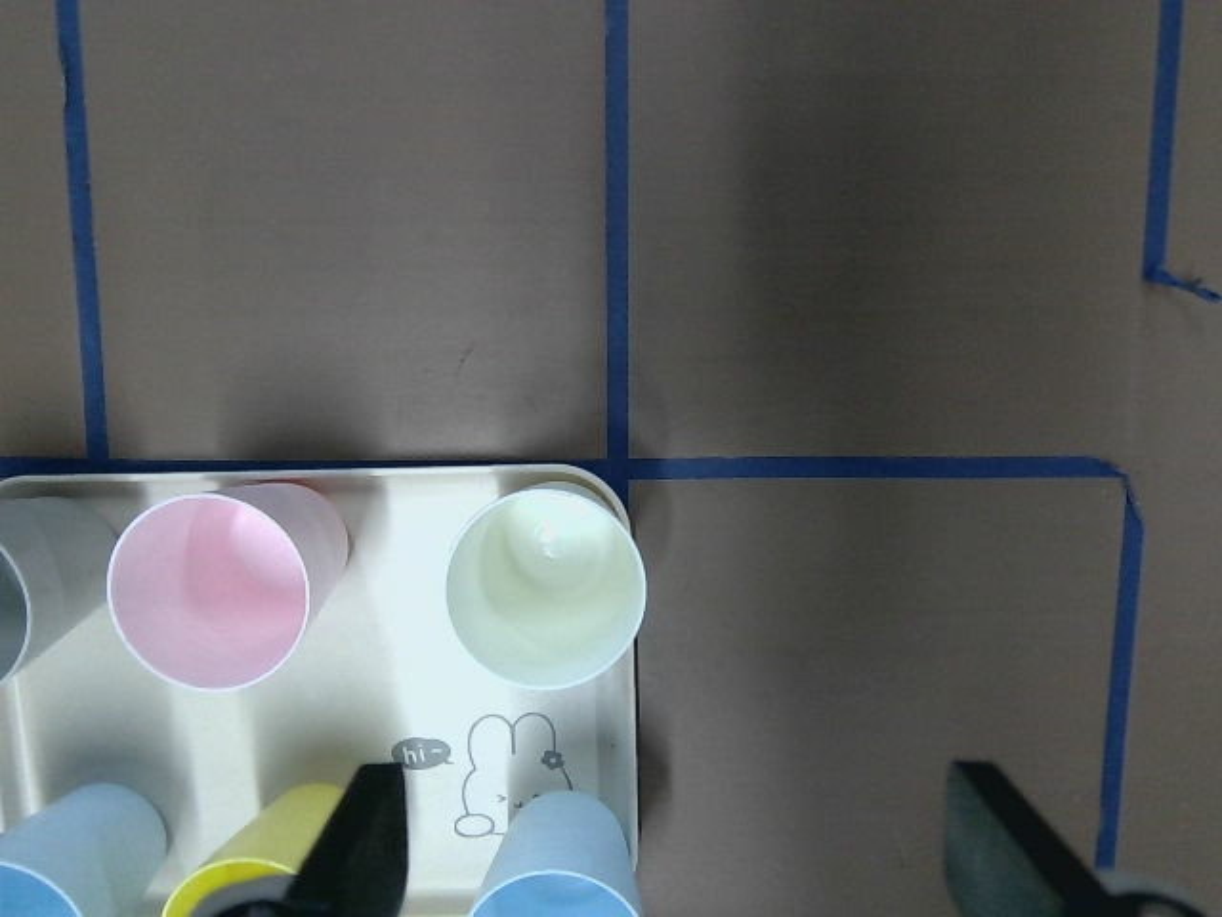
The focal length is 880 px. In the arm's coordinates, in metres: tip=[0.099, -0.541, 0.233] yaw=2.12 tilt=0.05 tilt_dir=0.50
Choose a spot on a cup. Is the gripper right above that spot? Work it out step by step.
Cup: pixel (218, 577)
Spot straight below the gripper: (644, 508)
Error right in the picture ~ -0.182 m
Error up in the picture ~ -0.021 m
Picture right, in the arm's axes = (cos(yaw), sin(yaw)) = (cos(2.12), sin(2.12)) = (-0.522, 0.853)
Picture up, in the arm's axes = (-sin(yaw), cos(yaw)) = (-0.853, -0.522)
Move = error right * picture right + error up * picture up = -0.182 * (-0.522, 0.853) + (-0.021) * (-0.853, -0.522) = (0.113, -0.144) m
Target = tip + move = (0.099, -0.541) + (0.113, -0.144) = (0.212, -0.685) m
Distance to move = sqrt(0.113**2 + (-0.144)**2) = 0.183 m
Lined up (within 0.02 m)? 0.183 >= 0.02, so no
